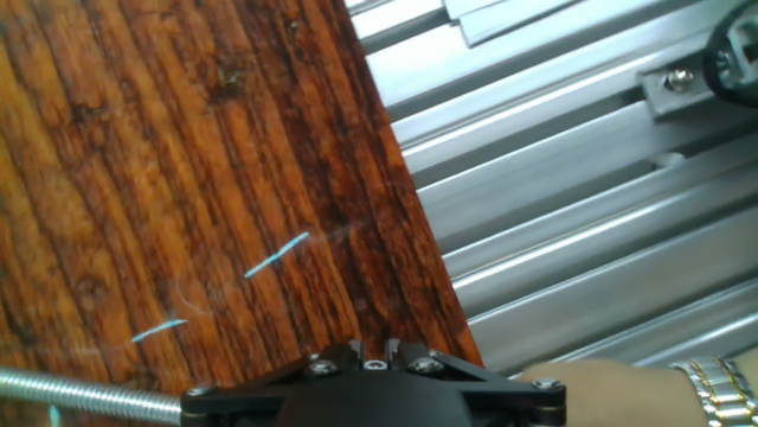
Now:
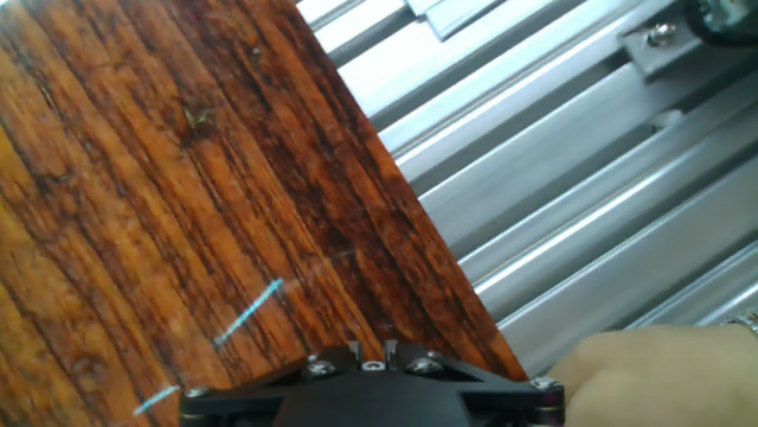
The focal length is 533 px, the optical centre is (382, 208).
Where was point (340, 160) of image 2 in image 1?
[351, 142]
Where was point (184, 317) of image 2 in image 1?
[183, 259]
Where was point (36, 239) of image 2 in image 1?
[63, 163]
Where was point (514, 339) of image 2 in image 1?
[480, 336]
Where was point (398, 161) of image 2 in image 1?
[405, 153]
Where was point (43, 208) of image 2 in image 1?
[74, 135]
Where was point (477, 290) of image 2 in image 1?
[455, 285]
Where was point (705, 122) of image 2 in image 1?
[705, 169]
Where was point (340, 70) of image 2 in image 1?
[368, 57]
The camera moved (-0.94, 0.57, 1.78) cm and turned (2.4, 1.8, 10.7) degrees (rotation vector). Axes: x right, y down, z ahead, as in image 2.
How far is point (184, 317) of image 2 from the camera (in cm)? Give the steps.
Match in image 1: (183, 259)
Lens distortion: small
Corrected for the turn = (183, 259) rotated by (-2.4, -1.8, -10.7) degrees = (178, 321)
Disparity in x = 178 - 184 = -6 px, too small to triangulate
Depth: about 27.5 cm
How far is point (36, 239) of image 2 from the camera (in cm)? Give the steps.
Match in image 1: (63, 163)
Lens distortion: small
Corrected for the turn = (63, 163) rotated by (-2.4, -1.8, -10.7) degrees = (39, 247)
Disparity in y = 247 - 239 = 8 px, too small to triangulate
Depth: about 27.1 cm
